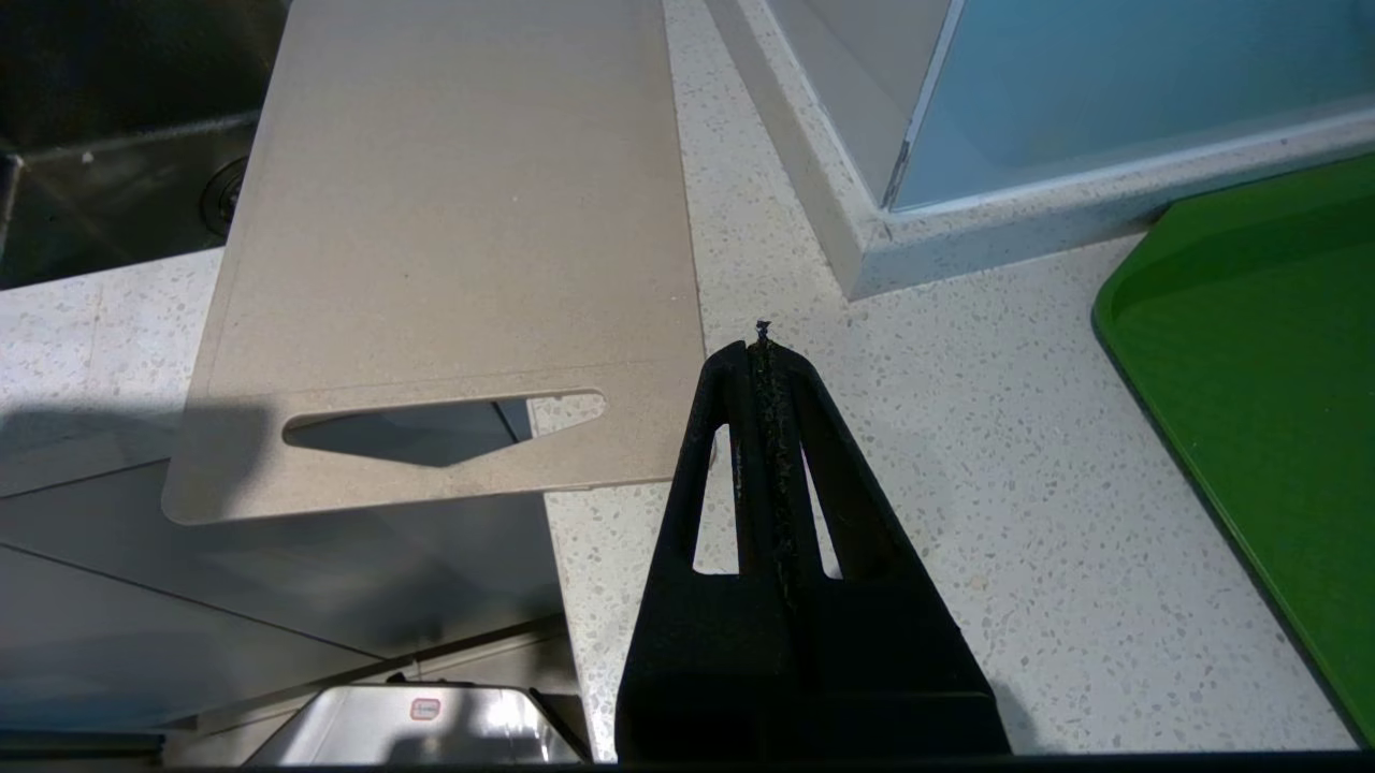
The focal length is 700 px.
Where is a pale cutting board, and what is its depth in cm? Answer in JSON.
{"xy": [456, 270], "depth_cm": 36.0}
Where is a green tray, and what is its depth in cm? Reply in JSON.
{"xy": [1233, 309], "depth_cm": 34.4}
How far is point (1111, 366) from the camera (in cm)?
33.2
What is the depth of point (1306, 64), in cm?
30.7
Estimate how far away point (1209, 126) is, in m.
0.325
